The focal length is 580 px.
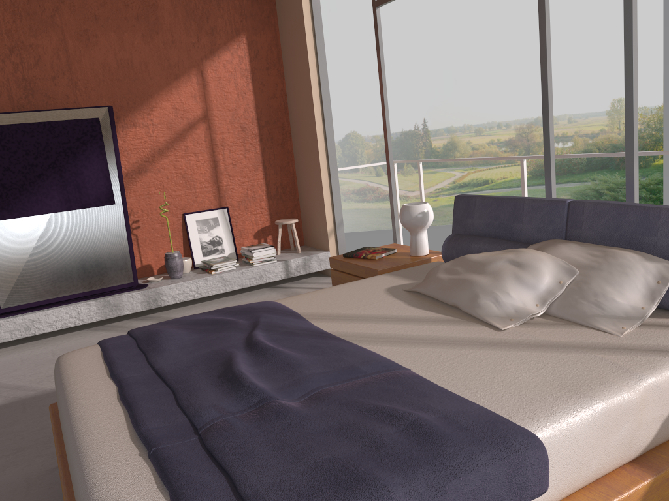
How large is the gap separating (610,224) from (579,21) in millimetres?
20527

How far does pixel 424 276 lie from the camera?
3.24 meters

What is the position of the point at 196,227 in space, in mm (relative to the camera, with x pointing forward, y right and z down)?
(5708, -1355, -222)

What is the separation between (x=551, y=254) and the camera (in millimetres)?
2593

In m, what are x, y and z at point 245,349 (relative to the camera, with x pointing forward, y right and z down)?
(2.26, -0.35, 0.39)

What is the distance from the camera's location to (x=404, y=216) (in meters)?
3.72

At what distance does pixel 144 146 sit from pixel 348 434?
14.9 ft

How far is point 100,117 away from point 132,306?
5.33ft

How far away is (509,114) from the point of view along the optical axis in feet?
69.5

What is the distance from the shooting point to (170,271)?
5.29 meters

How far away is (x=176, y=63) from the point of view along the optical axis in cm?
547

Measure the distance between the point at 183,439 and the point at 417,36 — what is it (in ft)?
70.7

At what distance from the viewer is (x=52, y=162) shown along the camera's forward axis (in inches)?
185

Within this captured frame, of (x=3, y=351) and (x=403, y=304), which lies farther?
(x=3, y=351)

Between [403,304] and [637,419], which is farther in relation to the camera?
[403,304]

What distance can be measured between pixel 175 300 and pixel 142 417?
3449 millimetres

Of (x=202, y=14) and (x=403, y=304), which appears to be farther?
(x=202, y=14)

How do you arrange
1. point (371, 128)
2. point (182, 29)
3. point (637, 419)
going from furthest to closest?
1. point (371, 128)
2. point (182, 29)
3. point (637, 419)

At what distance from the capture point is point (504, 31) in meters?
20.7

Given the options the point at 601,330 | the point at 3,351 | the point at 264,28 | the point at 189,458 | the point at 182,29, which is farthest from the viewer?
the point at 264,28

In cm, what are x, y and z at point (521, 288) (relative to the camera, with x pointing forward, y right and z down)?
(242, 78, 16)

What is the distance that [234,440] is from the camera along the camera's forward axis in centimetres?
157

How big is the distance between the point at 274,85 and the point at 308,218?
141 centimetres
